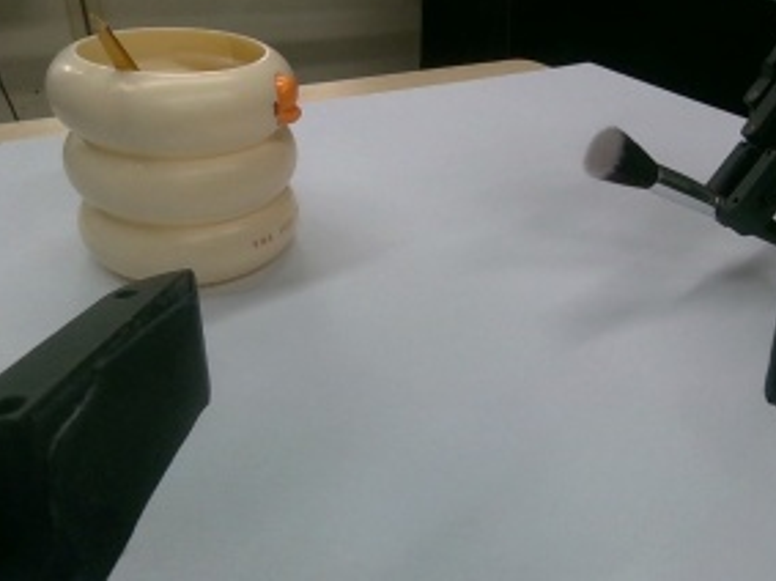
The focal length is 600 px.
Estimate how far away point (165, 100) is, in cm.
22.8
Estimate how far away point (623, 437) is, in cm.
22.6
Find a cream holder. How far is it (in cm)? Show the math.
Position in the image: (179, 143)
Edges: (64, 156), (294, 156)
Size in pixels = 294 - 64 = 230 px
Actual size: about 9.7 cm
Depth = focal length * actual size / size in pixels = 600 * 9.7 / 230 = 25.3 cm
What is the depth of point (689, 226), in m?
0.379
